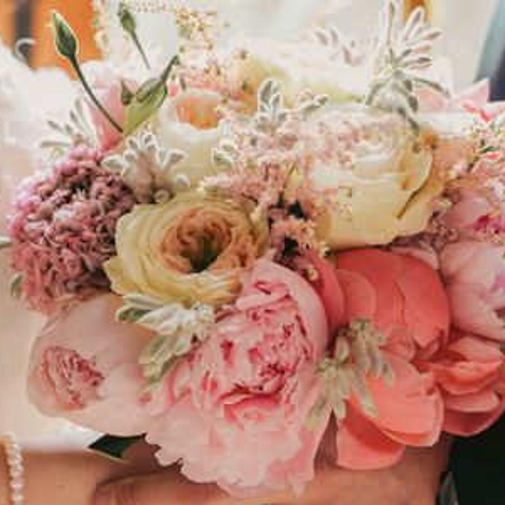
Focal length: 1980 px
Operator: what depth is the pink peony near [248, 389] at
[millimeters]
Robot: 818
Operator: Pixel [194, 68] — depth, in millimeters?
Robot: 848
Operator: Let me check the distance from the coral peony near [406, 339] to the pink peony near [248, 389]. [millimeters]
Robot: 75
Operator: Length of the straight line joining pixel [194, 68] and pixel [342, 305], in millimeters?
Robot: 122
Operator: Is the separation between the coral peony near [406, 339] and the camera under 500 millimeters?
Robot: No
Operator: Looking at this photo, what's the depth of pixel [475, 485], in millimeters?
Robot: 885
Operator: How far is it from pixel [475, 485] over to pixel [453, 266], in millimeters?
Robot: 102
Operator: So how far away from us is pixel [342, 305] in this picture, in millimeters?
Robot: 831
